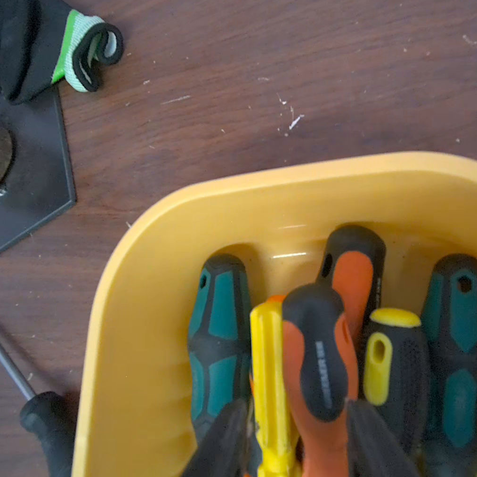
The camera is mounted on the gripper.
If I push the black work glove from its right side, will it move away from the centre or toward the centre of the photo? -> away from the centre
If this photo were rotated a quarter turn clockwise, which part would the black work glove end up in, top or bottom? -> top
